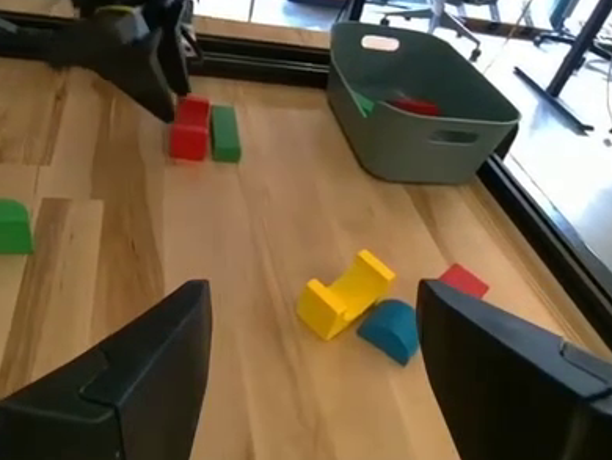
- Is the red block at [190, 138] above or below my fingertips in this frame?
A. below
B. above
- B
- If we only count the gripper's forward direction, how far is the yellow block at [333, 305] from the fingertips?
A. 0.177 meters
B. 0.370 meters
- A
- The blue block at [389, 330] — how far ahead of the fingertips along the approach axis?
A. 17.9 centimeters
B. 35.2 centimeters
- A
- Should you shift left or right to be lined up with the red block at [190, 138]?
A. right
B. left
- B
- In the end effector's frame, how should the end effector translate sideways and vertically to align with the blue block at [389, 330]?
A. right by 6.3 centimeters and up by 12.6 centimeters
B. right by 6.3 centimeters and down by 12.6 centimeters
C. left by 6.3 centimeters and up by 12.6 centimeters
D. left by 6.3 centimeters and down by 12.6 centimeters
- B
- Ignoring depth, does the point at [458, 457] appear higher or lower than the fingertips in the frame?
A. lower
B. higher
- A
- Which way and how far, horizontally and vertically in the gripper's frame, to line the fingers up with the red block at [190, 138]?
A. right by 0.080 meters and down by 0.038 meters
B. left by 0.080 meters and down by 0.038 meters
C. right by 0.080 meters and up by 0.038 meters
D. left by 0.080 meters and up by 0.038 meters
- B
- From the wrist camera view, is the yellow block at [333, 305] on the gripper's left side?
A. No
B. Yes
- A
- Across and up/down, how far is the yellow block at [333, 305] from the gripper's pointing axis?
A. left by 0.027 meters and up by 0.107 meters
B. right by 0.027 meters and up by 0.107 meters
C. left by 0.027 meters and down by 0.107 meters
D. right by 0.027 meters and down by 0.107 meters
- D
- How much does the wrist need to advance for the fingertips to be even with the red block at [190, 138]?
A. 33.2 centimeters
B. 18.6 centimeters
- A
